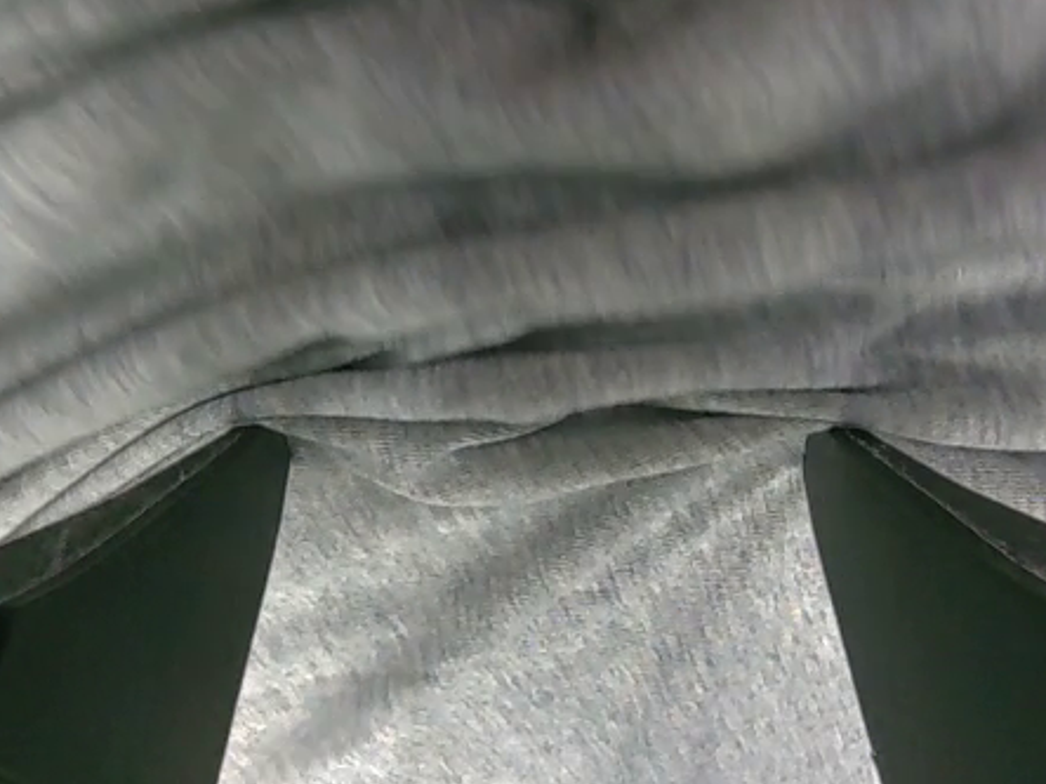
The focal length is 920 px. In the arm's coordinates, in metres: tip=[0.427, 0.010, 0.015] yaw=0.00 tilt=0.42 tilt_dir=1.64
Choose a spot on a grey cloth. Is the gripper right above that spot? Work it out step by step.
Grey cloth: pixel (554, 130)
Where the gripper would land: (542, 443)
Error right in the picture ≈ 0.002 m
Error up in the picture ≈ 0.053 m
Picture right, in the arm's axes = (cos(yaw), sin(yaw)) = (cos(0.00), sin(0.00)) = (1.000, 0.000)
Picture up, in the arm's axes = (-sin(yaw), cos(yaw)) = (0.000, 1.000)
Move = error right · picture right + error up · picture up = 0.002 · (1.000, 0.000) + 0.053 · (0.000, 1.000) = (0.002, 0.053) m
New position = tip + move = (0.427, 0.010) + (0.002, 0.053) = (0.429, 0.063) m
Length of the move = √(0.002² + 0.053²) = 0.053 m
Lined up (within 0.02 m)? 0.053 ≥ 0.02, so no
